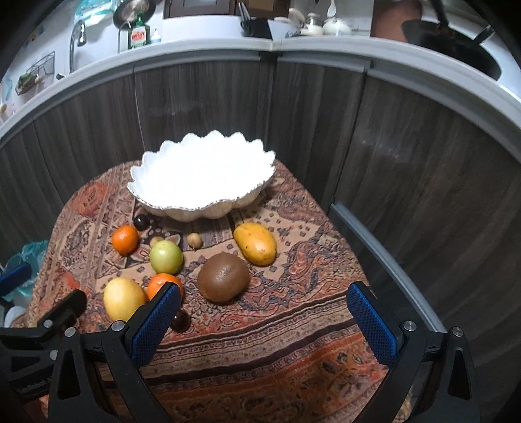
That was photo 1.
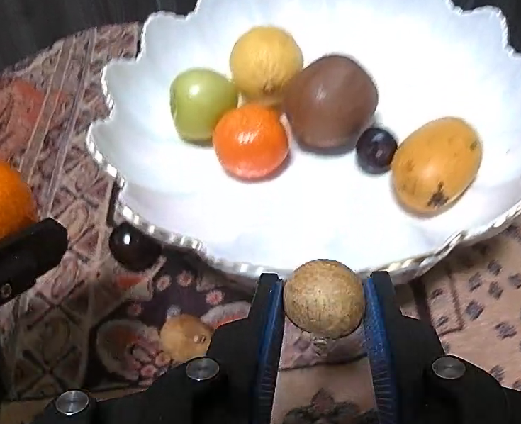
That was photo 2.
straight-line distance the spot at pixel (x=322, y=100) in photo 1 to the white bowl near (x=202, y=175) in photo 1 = 33.1 cm
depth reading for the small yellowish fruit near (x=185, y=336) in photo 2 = 20.5 cm
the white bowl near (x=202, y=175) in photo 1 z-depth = 41.5 cm
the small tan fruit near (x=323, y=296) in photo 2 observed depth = 11.1 cm
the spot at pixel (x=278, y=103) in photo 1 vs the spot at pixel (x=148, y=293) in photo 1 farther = The spot at pixel (x=278, y=103) in photo 1
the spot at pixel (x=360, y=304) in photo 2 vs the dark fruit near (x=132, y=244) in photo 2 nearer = The spot at pixel (x=360, y=304) in photo 2
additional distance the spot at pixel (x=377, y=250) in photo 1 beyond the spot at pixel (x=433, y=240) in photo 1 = 13.5 cm
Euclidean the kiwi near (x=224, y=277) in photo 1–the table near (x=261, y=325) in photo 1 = 7.2 cm
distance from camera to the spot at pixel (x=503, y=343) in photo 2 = 19.4 cm
